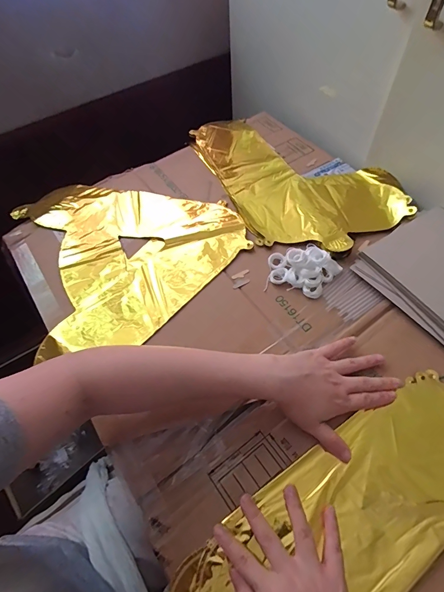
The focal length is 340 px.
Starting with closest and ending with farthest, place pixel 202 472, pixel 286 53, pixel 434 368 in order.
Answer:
1. pixel 202 472
2. pixel 434 368
3. pixel 286 53

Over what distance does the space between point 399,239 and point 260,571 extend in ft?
1.493

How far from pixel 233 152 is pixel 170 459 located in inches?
21.88

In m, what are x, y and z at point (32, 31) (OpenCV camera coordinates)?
(-0.364, -0.508, 0.644)

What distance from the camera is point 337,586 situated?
0.292 metres

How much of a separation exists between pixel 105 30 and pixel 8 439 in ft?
3.295

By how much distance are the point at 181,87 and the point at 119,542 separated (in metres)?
1.039

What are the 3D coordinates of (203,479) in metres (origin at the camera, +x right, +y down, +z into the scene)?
(-0.020, 0.199, 0.363)

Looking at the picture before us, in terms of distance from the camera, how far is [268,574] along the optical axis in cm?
29.8

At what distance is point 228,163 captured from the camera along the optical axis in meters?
0.639

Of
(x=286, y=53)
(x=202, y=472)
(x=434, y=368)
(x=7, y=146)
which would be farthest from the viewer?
(x=286, y=53)

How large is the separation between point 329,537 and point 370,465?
82 mm

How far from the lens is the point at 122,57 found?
0.973 metres

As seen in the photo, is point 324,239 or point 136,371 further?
point 324,239

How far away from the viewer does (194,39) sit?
3.665 feet

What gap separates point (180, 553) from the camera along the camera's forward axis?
0.330m

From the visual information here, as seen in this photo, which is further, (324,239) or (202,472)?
(324,239)

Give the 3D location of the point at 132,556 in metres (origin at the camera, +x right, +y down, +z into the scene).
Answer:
(-0.119, 0.345, 0.445)

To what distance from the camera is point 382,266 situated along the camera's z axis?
0.488m

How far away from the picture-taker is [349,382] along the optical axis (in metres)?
0.384

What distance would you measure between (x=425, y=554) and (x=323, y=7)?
108.9cm

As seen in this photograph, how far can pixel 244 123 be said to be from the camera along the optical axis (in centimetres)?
71.6

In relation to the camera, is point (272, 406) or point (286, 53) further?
point (286, 53)
